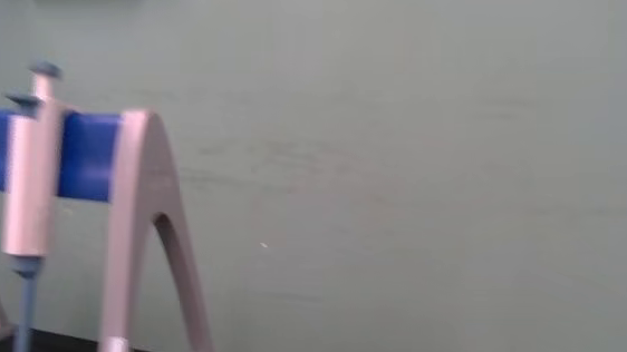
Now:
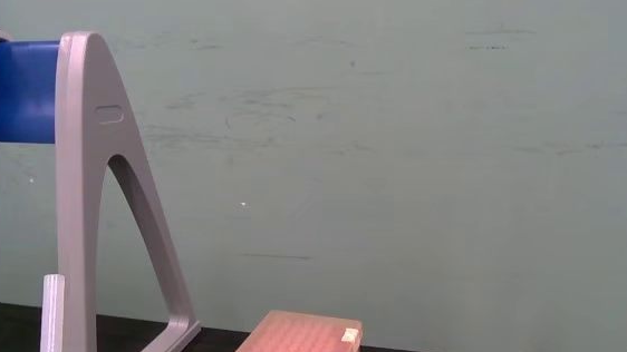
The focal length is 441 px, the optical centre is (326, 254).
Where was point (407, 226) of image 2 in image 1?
[419, 276]
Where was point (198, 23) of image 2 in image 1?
[234, 80]
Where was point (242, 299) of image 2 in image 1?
[257, 334]
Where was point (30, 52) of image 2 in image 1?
[95, 124]
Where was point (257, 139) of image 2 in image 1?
[281, 186]
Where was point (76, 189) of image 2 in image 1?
[125, 245]
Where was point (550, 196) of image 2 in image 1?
[557, 255]
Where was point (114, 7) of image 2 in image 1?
[159, 61]
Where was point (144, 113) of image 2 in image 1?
[178, 156]
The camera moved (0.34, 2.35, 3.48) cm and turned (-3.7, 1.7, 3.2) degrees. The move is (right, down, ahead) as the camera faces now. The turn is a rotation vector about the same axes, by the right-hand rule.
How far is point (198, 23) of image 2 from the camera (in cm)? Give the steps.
In image 1: (234, 80)
Lens distortion: small
Without the rotation = (234, 80) rotated by (3.7, -1.7, -3.2) degrees = (207, 51)
Shift in y = 51 - 23 = 28 px
Pixels from centre = 51 - 254 = -203 px
Depth = (focal length · move down - pixels from centre · move ahead) / shift = (441 · 2.35 - (-203) · 3.48) / 28 = (1036.35 - (-706.44)) / 28 = 1742.79 / 28 = 62.2 cm
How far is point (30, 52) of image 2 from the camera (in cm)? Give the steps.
In image 1: (95, 124)
Lens distortion: small
Without the rotation = (95, 124) rotated by (3.7, -1.7, -3.2) degrees = (65, 104)
Shift in y = 104 - 52 = 52 px
Pixels from centre = 104 - 254 = -150 px
Depth = (focal length · move down - pixels from centre · move ahead) / shift = (441 · 2.35 - (-150) · 3.48) / 52 = (1036.35 - (-522)) / 52 = 1558.35 / 52 = 30.0 cm
